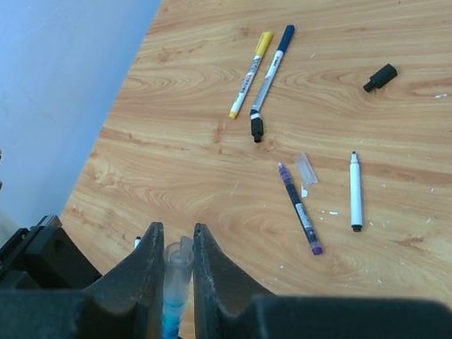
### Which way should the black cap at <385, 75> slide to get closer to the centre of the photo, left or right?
Left

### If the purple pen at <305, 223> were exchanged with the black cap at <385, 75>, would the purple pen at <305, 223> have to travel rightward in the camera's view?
Yes

